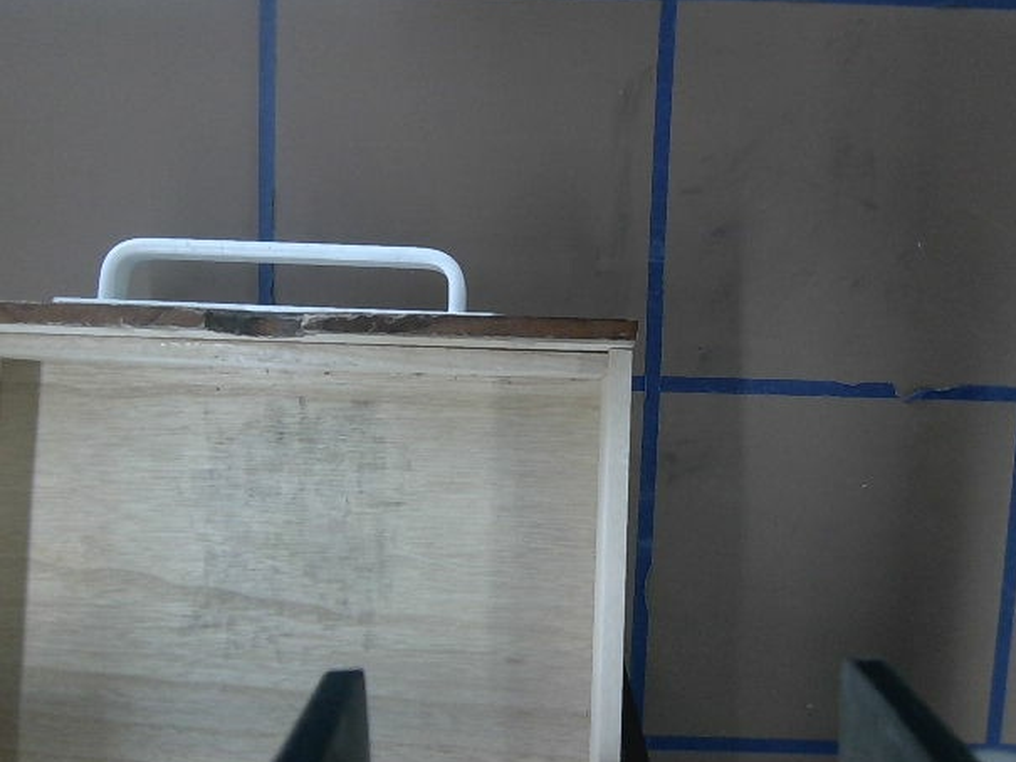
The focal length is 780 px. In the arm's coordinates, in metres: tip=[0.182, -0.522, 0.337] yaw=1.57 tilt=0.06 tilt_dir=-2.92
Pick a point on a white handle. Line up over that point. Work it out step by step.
White handle: at (136, 250)
Spot straight below the gripper: (573, 497)
Gap right in the image ≈ -0.194 m
Gap up in the image ≈ 0.118 m
Image right, in the arm's axes = (cos(yaw), sin(yaw)) = (cos(1.57), sin(1.57)) = (0.001, 1.000)
Image up, in the arm's axes = (-sin(yaw), cos(yaw)) = (-1.000, 0.001)
Move = gap right · image right + gap up · image up = -0.194 · (0.001, 1.000) + 0.118 · (-1.000, 0.001) = (-0.118, -0.194) m
Target = tip + move = (0.182, -0.522) + (-0.118, -0.194) = (0.064, -0.716) m
Distance to move = √((-0.118)² + (-0.194)²) = 0.227 m
Lined up already (within 0.02 m)? 0.227 ≥ 0.02, so no
